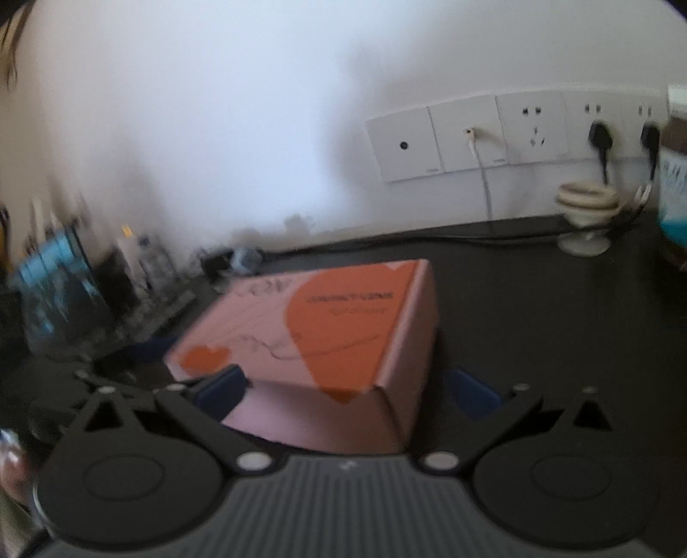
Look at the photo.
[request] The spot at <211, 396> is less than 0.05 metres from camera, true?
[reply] No.
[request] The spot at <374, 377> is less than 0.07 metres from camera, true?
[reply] No.
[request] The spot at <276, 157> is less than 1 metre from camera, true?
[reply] Yes.
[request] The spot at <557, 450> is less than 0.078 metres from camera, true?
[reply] Yes.
